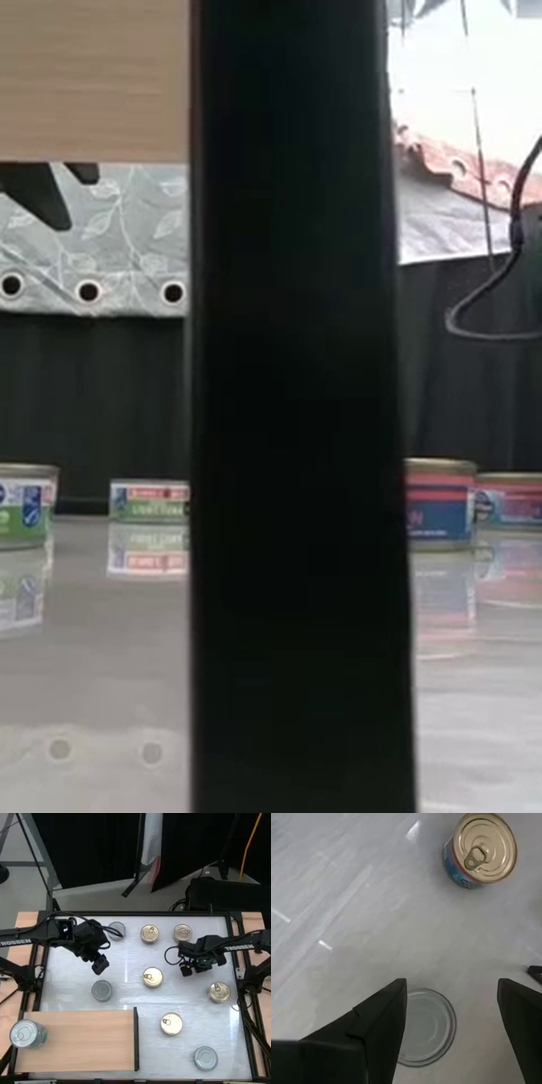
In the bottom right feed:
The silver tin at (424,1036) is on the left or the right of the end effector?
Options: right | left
left
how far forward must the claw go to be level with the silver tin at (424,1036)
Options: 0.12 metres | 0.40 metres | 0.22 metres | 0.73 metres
0.12 metres
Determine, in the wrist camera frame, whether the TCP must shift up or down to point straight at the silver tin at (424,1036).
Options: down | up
down
